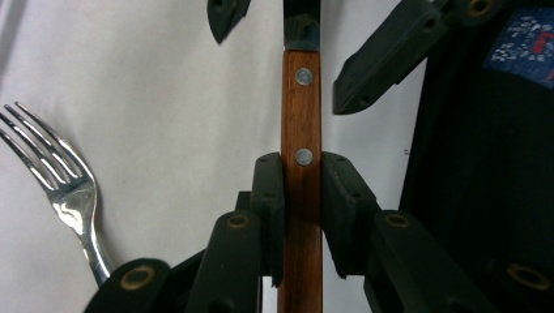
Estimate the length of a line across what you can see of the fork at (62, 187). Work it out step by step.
True span ≈ 2.4 cm
Edge pixels: (48, 197), (89, 171)
Apparent span = √((89 − 48)² + (197 − 171)²) = 49 px
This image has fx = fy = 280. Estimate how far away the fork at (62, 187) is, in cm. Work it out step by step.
Depth = focal length × true span ÷ apparent span = 280 × 2.4 ÷ 49 = 13.7 cm
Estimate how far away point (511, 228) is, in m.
0.165
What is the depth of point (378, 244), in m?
0.060
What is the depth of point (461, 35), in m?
0.195
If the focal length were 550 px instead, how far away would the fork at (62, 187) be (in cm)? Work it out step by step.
Depth = focal length × true span ÷ apparent span = 550 × 2.4 ÷ 49 = 26.9 cm
